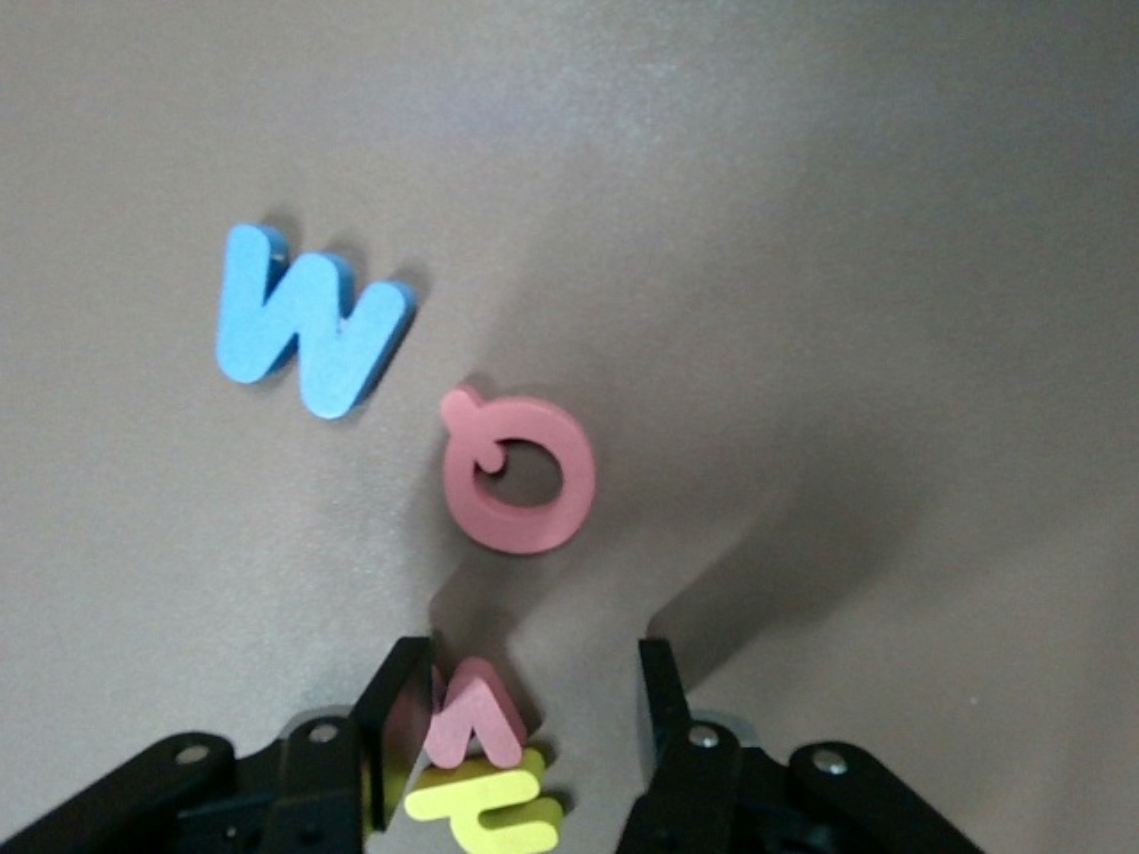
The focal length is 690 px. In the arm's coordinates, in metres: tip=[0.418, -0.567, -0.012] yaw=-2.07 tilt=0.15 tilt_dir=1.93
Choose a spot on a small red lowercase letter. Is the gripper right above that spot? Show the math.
Small red lowercase letter: at (470, 708)
Going straight down, the gripper lands at: (531, 695)
Error right in the picture ≈ -0.012 m
Error up in the picture ≈ 0.004 m
Picture right, in the arm's axes = (cos(yaw), sin(yaw)) = (cos(-2.07), sin(-2.07)) = (-0.479, -0.878)
Picture up, in the arm's axes = (-sin(yaw), cos(yaw)) = (0.878, -0.479)
Move = error right × picture right + error up × picture up = -0.012 × (-0.479, -0.878) + 0.004 × (0.878, -0.479) = (0.009, 0.009) m
New position = tip + move = (0.418, -0.567) + (0.009, 0.009) = (0.427, -0.558) m
Distance to move = √(0.009² + 0.009²) = 0.013 m
Lined up (within 0.02 m)? 0.013 < 0.02, so yes
